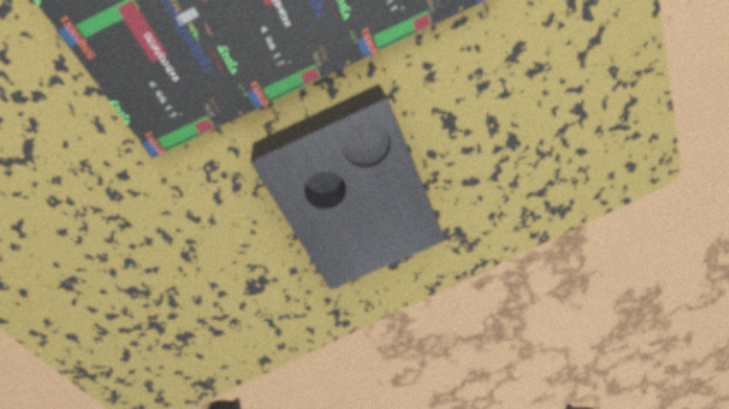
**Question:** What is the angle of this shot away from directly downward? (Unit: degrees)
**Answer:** 31

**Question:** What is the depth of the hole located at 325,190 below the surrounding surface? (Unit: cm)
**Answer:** 2

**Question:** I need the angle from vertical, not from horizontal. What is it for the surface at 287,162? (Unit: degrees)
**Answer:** 90

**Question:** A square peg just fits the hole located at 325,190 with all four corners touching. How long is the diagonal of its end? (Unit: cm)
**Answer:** 2

